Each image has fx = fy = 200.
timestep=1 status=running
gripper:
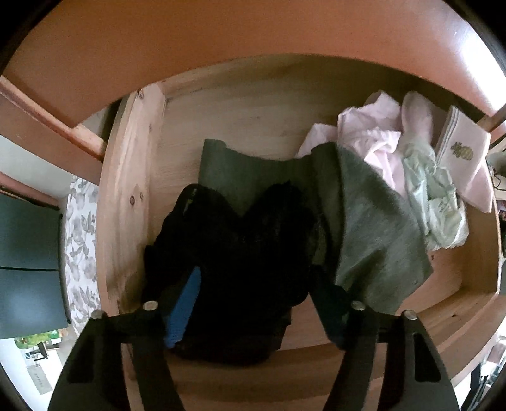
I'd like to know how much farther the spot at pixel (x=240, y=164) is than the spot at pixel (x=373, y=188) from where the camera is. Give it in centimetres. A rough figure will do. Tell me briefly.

About 4 centimeters further away.

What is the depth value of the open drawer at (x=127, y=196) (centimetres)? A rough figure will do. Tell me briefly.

13 centimeters, roughly.

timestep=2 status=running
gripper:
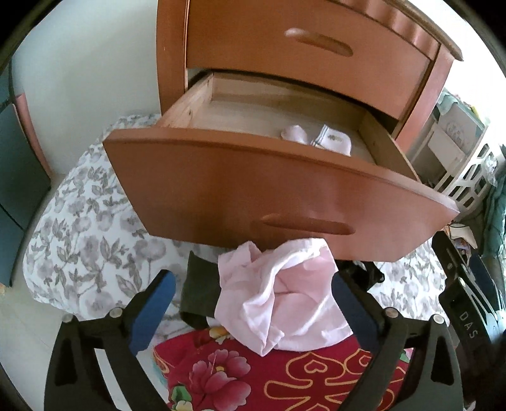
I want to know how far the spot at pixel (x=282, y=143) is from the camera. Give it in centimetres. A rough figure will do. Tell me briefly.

Roughly 12 centimeters.

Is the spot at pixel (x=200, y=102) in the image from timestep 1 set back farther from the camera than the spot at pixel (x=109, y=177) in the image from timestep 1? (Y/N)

Y

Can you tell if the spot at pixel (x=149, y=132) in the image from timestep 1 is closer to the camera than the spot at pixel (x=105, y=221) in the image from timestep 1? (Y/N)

N

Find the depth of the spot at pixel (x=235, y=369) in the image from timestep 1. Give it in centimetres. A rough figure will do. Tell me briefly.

Approximately 11 centimeters.

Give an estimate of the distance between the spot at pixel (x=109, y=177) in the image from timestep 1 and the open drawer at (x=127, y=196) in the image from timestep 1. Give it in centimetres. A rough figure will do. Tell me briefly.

About 2 centimeters apart.

